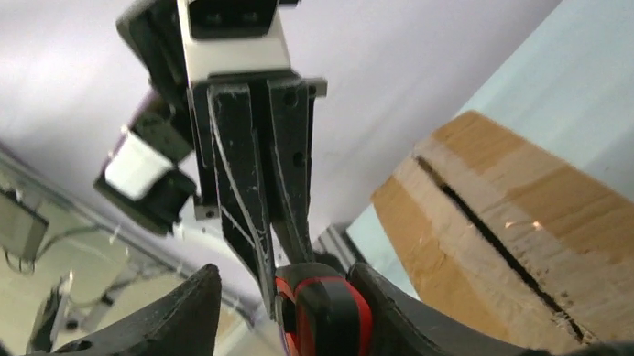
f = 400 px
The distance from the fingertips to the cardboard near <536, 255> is 16.5 cm.
